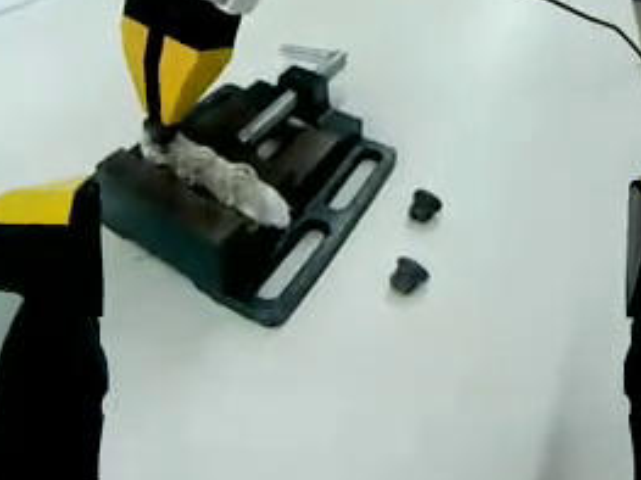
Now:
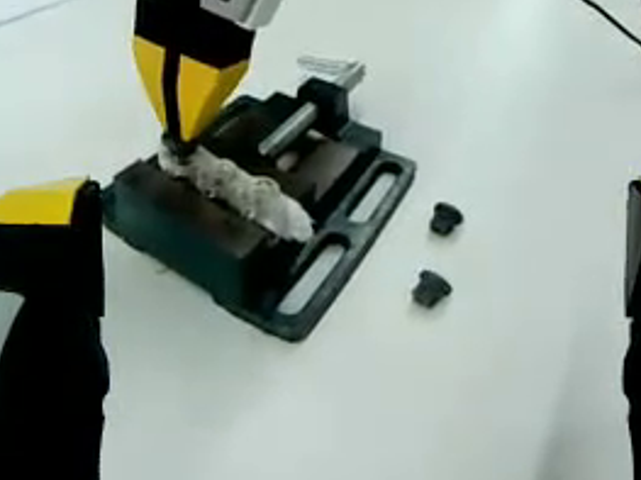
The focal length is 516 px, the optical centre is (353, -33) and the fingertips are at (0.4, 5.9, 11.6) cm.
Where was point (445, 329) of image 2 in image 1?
[424, 316]
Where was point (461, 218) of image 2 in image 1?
[440, 204]
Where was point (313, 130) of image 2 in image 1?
[293, 117]
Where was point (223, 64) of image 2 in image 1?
[203, 47]
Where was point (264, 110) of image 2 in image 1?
[246, 99]
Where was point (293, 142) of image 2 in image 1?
[274, 130]
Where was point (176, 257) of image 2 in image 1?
[158, 243]
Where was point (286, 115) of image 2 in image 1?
[267, 103]
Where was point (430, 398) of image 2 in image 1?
[408, 384]
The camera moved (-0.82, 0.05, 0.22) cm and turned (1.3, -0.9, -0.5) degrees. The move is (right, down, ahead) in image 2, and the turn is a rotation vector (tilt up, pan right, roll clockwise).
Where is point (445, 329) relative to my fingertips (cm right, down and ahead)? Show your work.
In image 1: (424, 316)
Lens distortion: too large to triangulate
Depth by eye ≈ 20.3 cm
Right of the camera ≈ 4.5 cm
Down from the camera ≈ 17.6 cm
Offset = (right, down, depth) − fingertips = (4.5, 17.6, 20.3) − (0.4, 5.9, 11.6) = (4.1, 11.7, 8.7) cm
Between the fingers? no
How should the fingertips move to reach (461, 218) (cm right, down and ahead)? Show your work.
In image 1: (440, 204)
Lens distortion: too large to triangulate
Depth by eye ≈ 26.9 cm
Right of the camera ≈ 6.3 cm
Down from the camera ≈ 14.5 cm
Offset = (right, down, depth) − fingertips = (6.3, 14.5, 26.9) − (0.4, 5.9, 11.6) = (5.9, 8.6, 15.3) cm
Between the fingers? no
